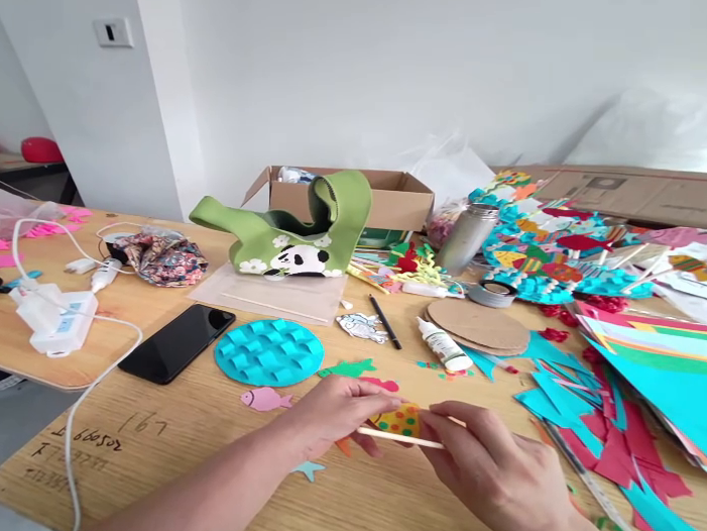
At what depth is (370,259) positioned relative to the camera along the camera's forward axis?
0.713 m

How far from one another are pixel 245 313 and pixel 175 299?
0.427ft

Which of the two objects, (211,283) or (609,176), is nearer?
(211,283)

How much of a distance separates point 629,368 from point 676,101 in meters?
0.801

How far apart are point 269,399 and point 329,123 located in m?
1.376

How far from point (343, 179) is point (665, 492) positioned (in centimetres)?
53.4

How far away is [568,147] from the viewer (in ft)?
3.572

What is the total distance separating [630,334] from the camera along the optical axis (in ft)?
1.934

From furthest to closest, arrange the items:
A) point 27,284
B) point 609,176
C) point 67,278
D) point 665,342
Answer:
point 609,176 > point 665,342 > point 67,278 > point 27,284

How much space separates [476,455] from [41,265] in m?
0.777

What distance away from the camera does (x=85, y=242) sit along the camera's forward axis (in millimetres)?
649

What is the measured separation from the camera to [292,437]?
0.712 ft

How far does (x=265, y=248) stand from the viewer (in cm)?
49.8

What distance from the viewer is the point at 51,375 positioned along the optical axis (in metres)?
0.292

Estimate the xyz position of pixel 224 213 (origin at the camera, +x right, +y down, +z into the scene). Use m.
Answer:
(-0.187, -0.099, 0.435)

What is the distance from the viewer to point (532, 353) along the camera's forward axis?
19.90 inches

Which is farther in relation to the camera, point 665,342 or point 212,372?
point 665,342

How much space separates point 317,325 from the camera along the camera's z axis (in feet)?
1.554

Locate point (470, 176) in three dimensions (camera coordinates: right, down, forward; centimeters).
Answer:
(30.9, -32.6, 105.8)

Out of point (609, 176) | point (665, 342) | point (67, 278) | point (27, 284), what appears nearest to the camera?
point (27, 284)

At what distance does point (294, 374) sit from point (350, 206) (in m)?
0.302

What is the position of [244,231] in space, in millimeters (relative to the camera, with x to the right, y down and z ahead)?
(-155, -63, 429)

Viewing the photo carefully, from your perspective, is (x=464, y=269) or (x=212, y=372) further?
(x=464, y=269)
